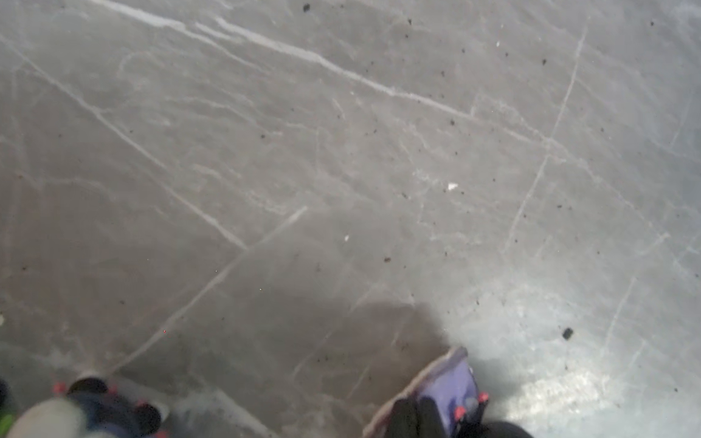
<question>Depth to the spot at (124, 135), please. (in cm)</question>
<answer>13.2</answer>
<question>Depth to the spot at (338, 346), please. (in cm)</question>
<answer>12.9</answer>
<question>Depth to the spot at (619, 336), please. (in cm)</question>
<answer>12.3</answer>
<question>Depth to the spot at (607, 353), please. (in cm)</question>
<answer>12.3</answer>
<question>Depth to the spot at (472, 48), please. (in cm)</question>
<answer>12.6</answer>
